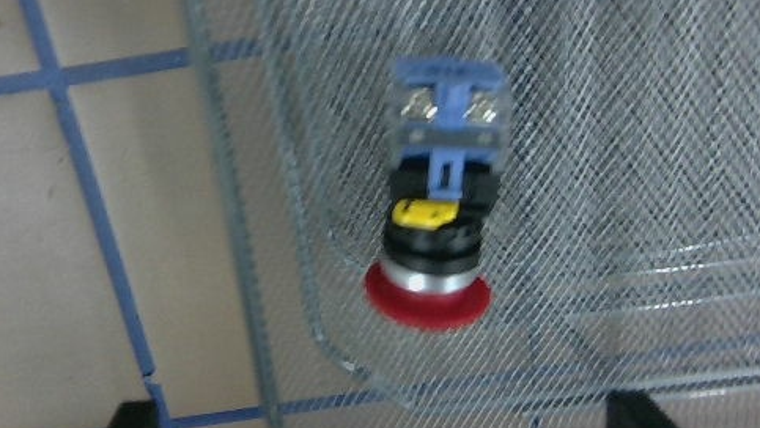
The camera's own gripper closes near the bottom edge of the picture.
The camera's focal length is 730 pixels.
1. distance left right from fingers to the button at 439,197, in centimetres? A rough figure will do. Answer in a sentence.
The arm's lateral step to align the jaws with the button at 439,197 is 3 cm to the right.
